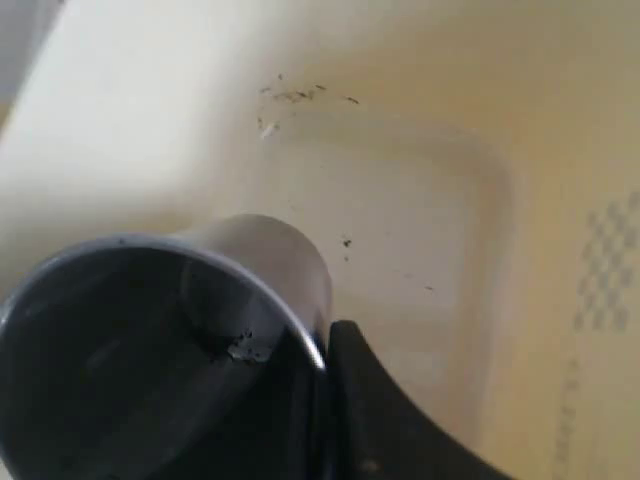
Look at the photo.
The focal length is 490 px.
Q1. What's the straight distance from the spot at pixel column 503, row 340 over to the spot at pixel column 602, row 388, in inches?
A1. approx 2.9 in

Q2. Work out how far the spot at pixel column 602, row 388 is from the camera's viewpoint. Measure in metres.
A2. It's about 0.156 m away.

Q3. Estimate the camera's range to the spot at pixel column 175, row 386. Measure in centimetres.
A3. Around 14.5 cm.

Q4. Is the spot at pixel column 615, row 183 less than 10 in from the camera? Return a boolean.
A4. True

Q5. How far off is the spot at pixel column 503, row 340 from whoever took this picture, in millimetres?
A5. The spot at pixel column 503, row 340 sits about 229 mm away.

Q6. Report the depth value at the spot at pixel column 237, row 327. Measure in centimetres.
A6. Around 16.4 cm.

